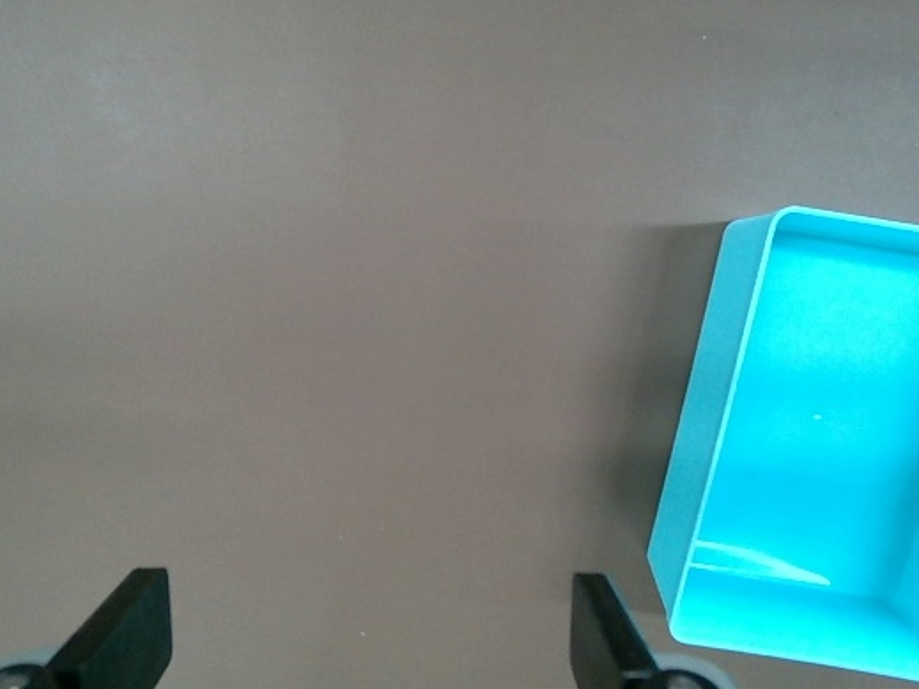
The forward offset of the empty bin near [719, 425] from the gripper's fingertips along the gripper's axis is 0.303 metres.
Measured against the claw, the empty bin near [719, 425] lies right.
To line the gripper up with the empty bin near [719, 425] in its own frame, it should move 0.219 metres to the right and 0.035 metres down.
